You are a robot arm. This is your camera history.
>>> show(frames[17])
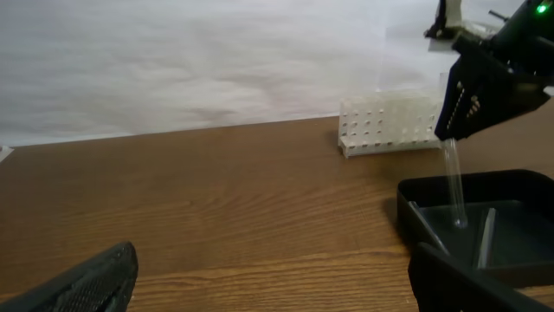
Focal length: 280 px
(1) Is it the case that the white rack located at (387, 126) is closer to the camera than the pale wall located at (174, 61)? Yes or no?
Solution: yes
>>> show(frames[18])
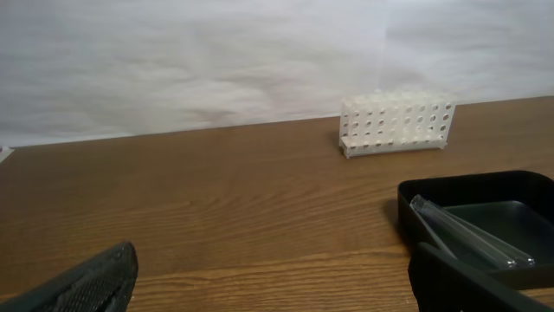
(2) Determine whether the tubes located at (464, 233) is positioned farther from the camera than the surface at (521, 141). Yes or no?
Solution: no
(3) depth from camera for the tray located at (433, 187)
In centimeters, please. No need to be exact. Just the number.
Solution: 35
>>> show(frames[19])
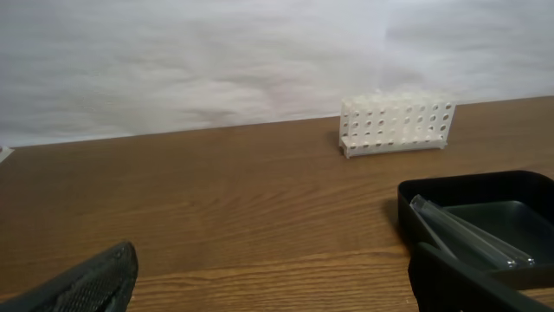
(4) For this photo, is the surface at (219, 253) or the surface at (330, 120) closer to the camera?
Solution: surface at (219, 253)
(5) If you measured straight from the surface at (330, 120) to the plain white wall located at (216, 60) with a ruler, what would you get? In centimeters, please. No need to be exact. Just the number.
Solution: 28
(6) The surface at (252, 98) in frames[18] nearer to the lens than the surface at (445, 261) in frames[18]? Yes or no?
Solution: no
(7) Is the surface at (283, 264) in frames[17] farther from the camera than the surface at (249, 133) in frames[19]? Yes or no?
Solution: no
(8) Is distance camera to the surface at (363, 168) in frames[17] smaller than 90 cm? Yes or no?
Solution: yes
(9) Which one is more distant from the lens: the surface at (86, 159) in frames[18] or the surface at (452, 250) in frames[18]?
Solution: surface at (86, 159) in frames[18]
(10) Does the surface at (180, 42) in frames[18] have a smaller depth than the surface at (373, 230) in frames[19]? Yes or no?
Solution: no
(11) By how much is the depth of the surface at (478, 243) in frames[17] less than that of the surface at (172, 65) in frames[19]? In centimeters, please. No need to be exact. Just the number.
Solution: 25
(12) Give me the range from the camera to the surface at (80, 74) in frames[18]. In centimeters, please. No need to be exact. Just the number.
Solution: 55
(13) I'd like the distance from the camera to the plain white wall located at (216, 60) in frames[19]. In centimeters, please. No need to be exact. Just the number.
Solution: 56
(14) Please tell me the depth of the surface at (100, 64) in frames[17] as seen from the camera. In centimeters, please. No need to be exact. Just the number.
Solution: 55
